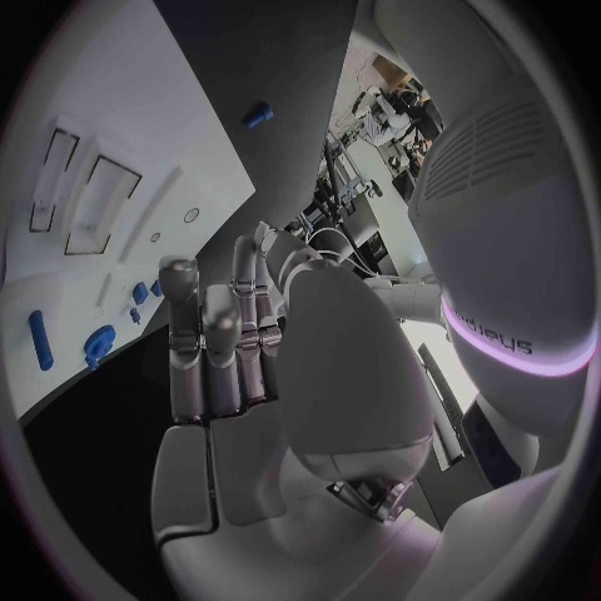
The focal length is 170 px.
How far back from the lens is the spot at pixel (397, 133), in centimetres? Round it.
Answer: about 150 cm
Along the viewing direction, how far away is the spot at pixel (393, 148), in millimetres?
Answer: about 2005 mm
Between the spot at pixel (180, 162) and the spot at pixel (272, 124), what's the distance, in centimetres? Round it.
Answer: about 12 cm
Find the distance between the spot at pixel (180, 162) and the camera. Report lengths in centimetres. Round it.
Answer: about 11 cm
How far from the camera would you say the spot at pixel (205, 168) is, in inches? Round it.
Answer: about 6 in
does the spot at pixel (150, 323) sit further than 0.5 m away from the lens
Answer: nope
